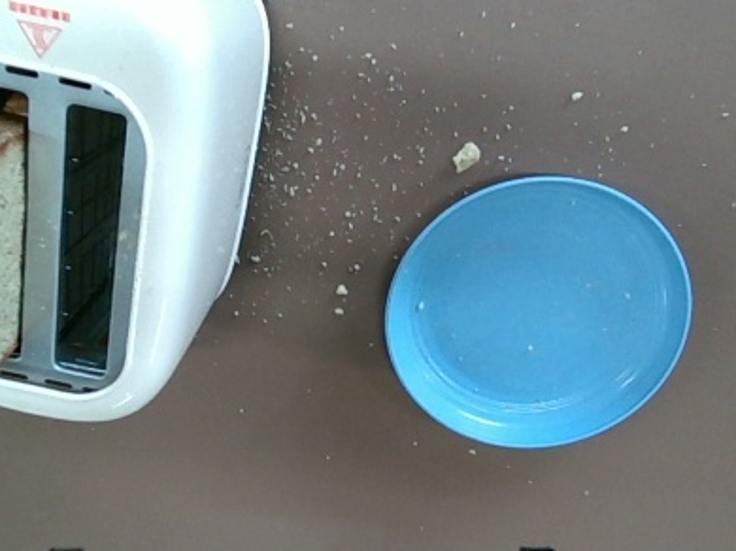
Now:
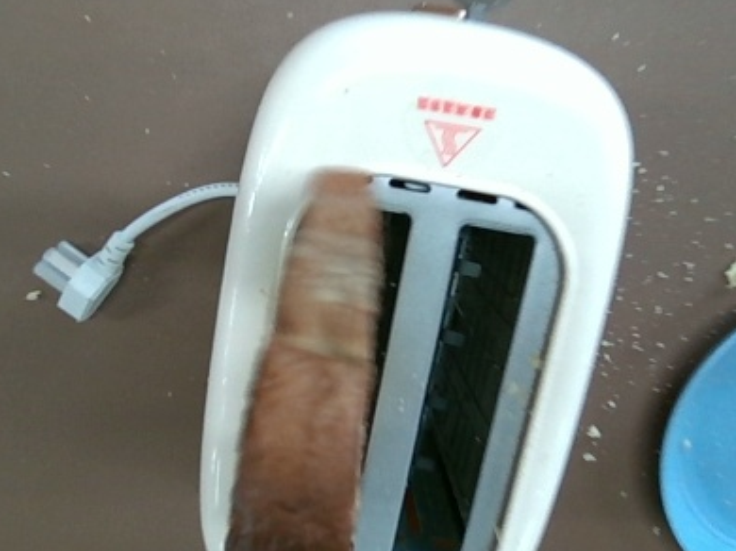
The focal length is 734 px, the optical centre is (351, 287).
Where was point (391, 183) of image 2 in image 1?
[7, 69]
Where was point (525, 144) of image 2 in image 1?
[99, 42]
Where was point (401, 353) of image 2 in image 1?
[36, 203]
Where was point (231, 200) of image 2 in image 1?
hidden
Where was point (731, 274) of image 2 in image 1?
[457, 160]
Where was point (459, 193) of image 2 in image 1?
[60, 79]
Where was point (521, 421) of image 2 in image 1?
[131, 261]
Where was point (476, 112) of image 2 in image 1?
[55, 15]
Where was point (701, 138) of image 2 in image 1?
[427, 34]
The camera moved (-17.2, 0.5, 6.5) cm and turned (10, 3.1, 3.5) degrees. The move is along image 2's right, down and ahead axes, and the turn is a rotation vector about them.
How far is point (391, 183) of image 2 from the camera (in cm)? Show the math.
Same point in image 1: (7, 69)
Lens distortion: small
With the camera's turn undone = (7, 69) rotated by (-10, -3.1, -3.5) degrees = (-39, 221)
Disparity in x = -39 - 391 = -430 px
Pixels from centre = -39 - 351 = -390 px
Depth = (focal length * move right - pixels from centre * move ahead) / disparity = (734 * (-17.2) - (-390) * 6.5) / (-430) = (-12624.8 - (-2535)) / (-430) = -10089.8 / (-430) = 23.5 cm
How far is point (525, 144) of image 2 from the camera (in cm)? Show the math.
Same point in image 1: (99, 42)
Lens distortion: small
With the camera's turn undone = (99, 42) rotated by (-10, -3.1, -3.5) degrees = (54, 191)
Disparity in x = 54 - 525 = -471 px
Pixels from centre = 54 - 351 = -297 px
Depth = (focal length * move right - pixels from centre * move ahead) / disparity = (734 * (-17.2) - (-297) * 6.5) / (-471) = (-12624.8 - (-1930.5)) / (-471) = -10694.3 / (-471) = 22.7 cm
